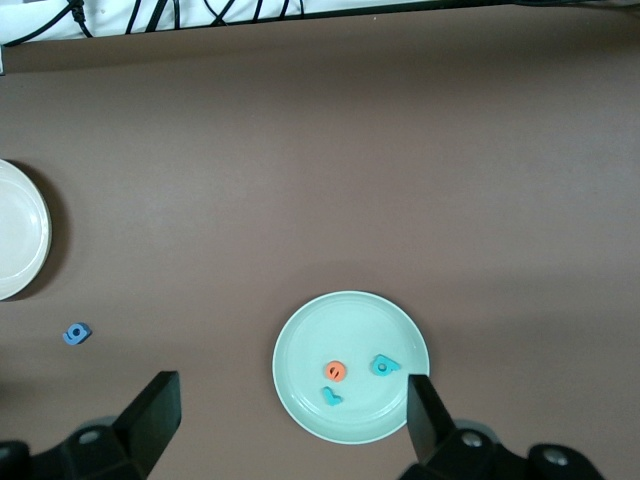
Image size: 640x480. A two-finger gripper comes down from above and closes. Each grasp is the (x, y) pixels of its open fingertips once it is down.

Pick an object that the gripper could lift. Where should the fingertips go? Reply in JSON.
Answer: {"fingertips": [[364, 361], [433, 363]]}

